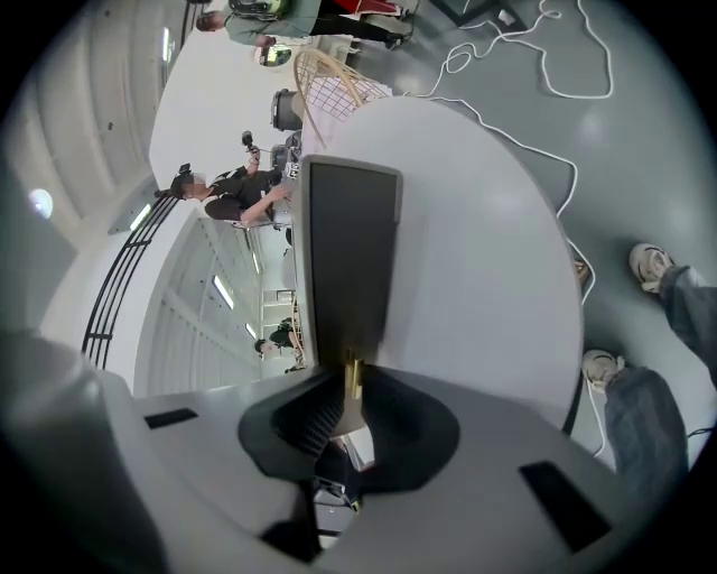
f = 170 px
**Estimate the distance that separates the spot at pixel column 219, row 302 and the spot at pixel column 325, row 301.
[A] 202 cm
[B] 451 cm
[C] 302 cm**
[B] 451 cm

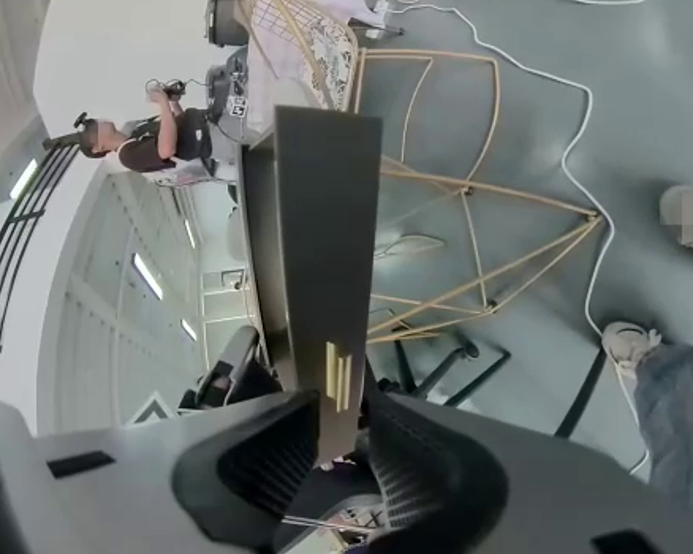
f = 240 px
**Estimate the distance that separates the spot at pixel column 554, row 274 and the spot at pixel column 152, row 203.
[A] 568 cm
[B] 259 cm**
[A] 568 cm

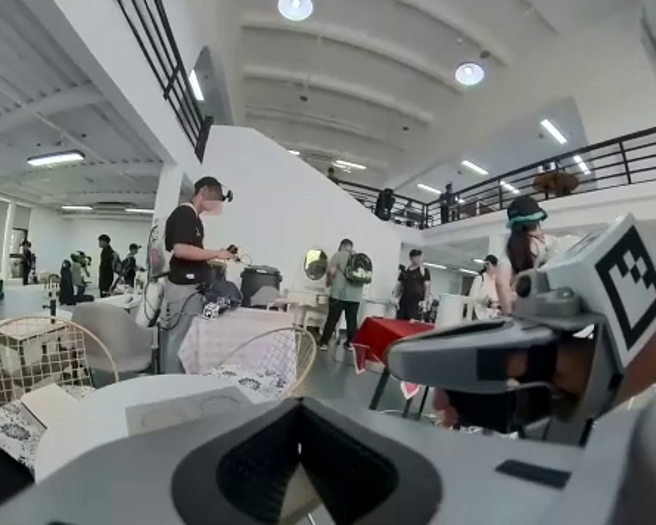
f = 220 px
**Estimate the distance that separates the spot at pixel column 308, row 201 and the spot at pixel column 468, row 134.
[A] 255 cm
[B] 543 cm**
[B] 543 cm

